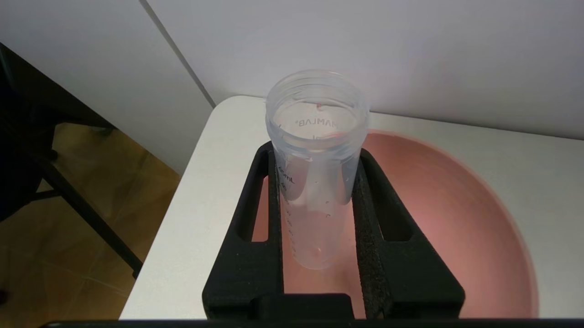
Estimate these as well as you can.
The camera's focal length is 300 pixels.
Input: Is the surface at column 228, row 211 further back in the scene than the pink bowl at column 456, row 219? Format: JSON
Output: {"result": true}
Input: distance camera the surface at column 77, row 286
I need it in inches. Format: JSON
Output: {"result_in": 41.3}
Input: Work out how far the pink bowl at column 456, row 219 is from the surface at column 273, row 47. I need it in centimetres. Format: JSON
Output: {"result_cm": 17.6}
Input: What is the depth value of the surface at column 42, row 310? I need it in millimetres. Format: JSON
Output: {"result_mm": 1040}
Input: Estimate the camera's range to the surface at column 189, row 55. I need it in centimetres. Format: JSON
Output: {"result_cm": 26.7}
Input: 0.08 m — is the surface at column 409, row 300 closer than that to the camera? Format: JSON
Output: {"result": true}
